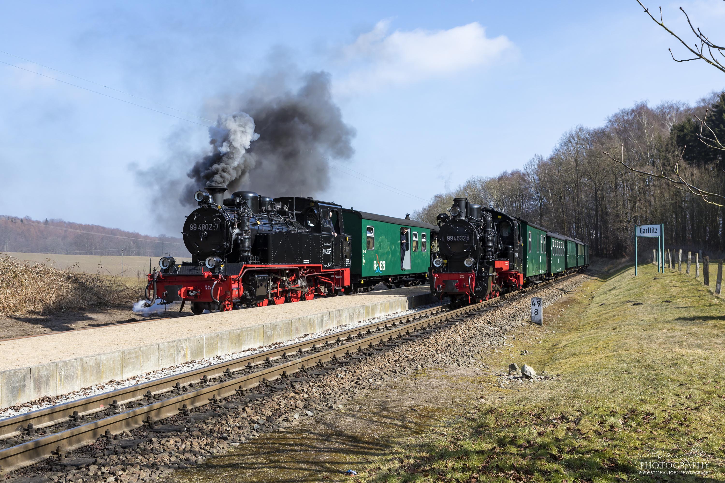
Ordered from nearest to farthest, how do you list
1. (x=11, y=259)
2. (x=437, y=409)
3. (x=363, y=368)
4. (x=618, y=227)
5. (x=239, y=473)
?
(x=239, y=473)
(x=437, y=409)
(x=363, y=368)
(x=11, y=259)
(x=618, y=227)

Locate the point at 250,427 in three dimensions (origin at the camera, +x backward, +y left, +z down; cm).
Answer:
(-513, 117, 195)

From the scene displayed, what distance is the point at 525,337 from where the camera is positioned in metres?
11.7

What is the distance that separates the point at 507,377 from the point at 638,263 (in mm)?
37940

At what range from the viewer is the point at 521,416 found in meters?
5.12

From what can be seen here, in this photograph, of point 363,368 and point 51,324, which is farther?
point 51,324

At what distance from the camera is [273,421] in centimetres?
536

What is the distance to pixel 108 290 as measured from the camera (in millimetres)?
17844

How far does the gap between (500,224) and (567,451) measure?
1447 cm

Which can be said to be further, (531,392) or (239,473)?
(531,392)

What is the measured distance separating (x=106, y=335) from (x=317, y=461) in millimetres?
6256

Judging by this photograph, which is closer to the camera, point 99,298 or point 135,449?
point 135,449

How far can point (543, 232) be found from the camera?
2388 centimetres

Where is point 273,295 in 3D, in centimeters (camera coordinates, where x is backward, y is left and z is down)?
(-1459, 265, 160)

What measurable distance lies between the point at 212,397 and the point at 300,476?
92.5 inches

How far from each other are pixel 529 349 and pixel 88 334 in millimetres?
8786

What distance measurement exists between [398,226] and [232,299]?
1134 centimetres

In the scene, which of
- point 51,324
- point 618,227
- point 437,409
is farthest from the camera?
point 618,227

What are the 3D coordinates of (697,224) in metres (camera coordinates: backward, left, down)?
(-41.25, -28.14, -1.39)

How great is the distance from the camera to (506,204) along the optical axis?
58.0m

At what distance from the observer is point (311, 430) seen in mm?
5133

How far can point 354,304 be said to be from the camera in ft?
46.1

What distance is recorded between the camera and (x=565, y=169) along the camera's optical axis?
2045 inches
